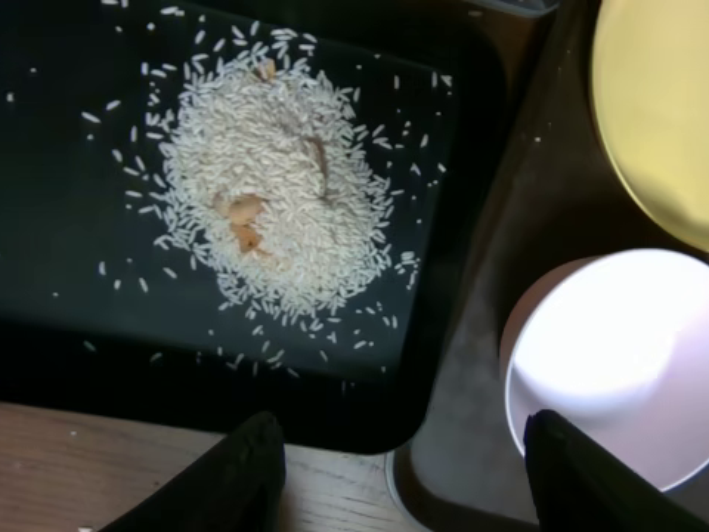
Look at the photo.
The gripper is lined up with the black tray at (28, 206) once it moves 17 cm to the left and 0 cm up.
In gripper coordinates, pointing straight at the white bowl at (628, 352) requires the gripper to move down.
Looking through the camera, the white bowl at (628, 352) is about 26 cm away.
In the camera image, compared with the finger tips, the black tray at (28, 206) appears higher.
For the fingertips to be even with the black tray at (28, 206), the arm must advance 13 cm.
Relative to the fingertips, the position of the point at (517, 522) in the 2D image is lower.
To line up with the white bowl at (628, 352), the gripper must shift right.
